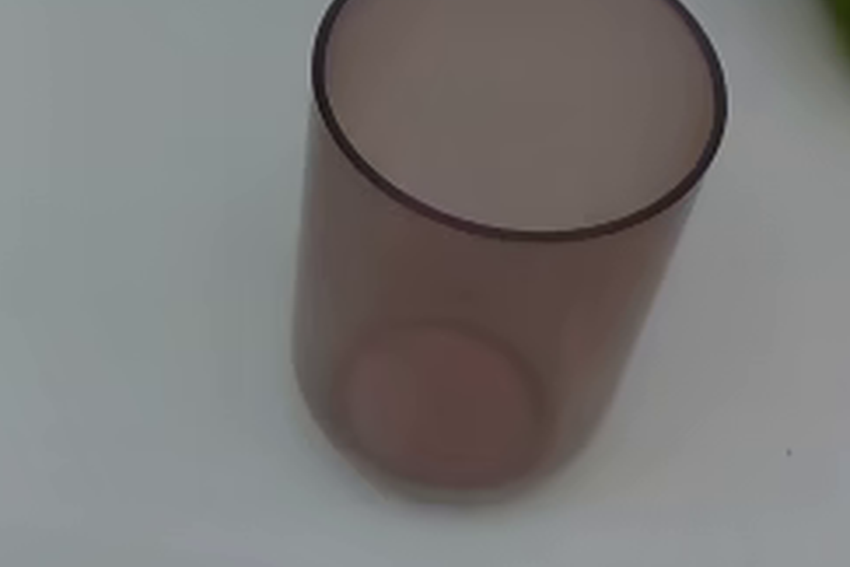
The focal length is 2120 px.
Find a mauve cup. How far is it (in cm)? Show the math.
Pixel: (519, 99)
Edges: (312, 137), (656, 284)
Size in the image = sqrt((656 - 312)**2 + (284 - 137)**2) = 374 px
Real size ~ 6.4 cm
Depth = focal length * real size / size in the image = 2120 * 6.4 / 374 = 36.3 cm
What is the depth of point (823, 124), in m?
0.47
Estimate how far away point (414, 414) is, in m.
0.38
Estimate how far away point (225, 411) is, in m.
0.42
